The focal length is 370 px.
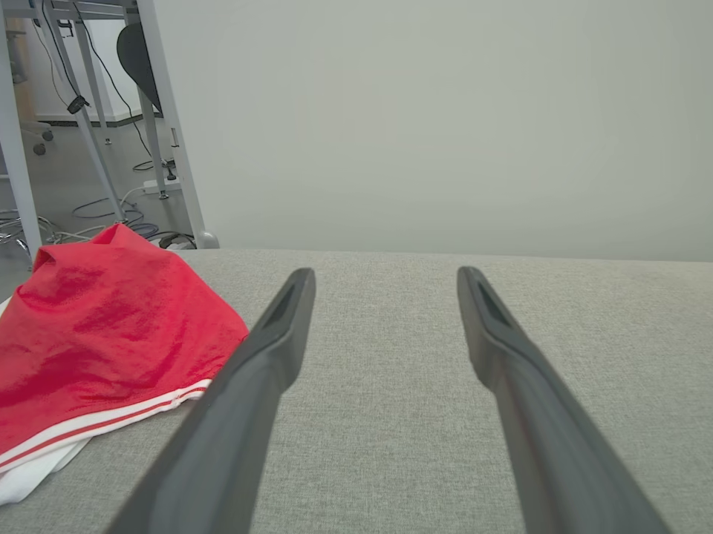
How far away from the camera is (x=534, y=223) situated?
658mm

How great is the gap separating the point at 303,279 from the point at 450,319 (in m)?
0.276

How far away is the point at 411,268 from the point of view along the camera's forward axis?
17.15 inches

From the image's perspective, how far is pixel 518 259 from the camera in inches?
18.73

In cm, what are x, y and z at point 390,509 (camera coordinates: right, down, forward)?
(2.0, 14.3, 21.4)

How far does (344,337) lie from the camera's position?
329 mm

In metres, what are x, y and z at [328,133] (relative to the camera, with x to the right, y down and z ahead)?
(-0.048, -0.231, 0.618)

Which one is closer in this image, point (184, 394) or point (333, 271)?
point (184, 394)

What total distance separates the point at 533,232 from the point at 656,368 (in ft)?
1.356

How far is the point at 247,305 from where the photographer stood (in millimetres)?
372

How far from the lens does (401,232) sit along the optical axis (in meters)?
0.707

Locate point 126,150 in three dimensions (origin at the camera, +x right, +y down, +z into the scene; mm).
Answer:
(-1380, -704, 2172)

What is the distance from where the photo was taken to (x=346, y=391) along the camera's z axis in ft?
0.918

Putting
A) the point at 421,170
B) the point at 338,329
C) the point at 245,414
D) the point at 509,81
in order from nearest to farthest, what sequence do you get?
1. the point at 245,414
2. the point at 338,329
3. the point at 509,81
4. the point at 421,170

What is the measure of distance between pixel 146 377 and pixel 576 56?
0.662 meters

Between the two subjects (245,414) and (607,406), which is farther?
(607,406)

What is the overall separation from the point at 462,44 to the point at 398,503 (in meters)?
0.575

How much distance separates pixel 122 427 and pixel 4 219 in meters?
1.346

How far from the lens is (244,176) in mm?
687

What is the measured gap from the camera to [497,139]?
23.00 inches

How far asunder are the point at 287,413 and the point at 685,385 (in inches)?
12.51

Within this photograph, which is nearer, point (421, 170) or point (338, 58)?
point (338, 58)

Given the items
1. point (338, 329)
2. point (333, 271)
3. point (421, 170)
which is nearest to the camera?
point (338, 329)
